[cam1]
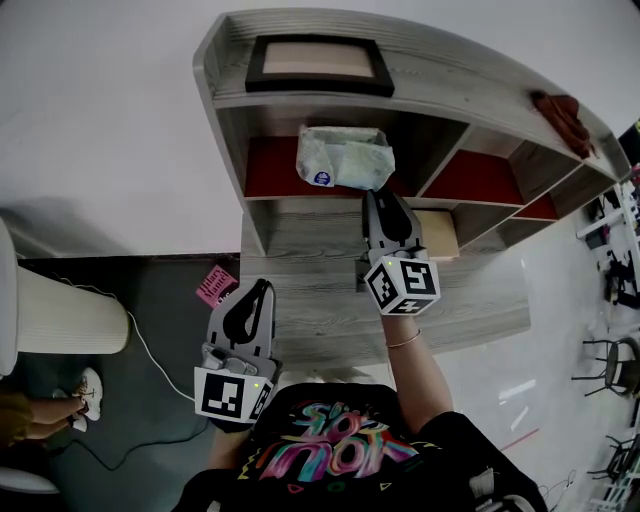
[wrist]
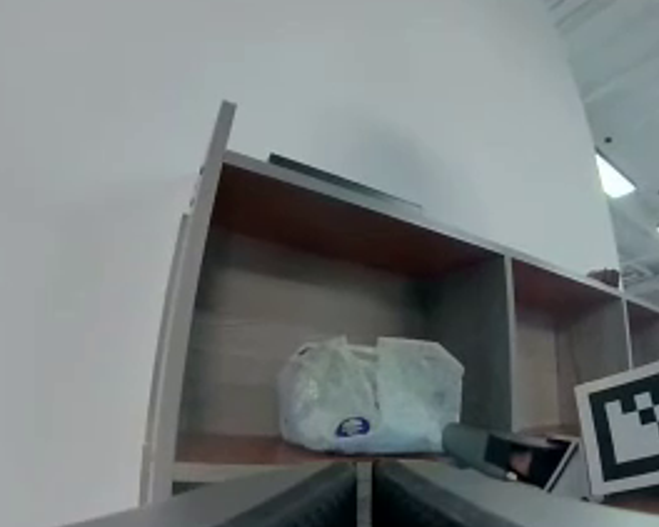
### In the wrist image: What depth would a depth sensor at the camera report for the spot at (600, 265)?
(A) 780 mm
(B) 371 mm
A

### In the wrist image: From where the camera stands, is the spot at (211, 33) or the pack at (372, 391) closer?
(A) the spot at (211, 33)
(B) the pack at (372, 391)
B

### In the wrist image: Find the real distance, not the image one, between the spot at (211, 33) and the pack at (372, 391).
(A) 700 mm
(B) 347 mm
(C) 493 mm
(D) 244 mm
C

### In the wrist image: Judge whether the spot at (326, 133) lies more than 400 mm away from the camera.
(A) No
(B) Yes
B

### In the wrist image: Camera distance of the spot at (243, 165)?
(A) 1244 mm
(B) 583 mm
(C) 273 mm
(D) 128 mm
C

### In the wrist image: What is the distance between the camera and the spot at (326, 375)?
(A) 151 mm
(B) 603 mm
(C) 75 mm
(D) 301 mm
D

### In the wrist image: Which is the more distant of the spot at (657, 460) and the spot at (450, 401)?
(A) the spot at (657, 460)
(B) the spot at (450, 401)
B

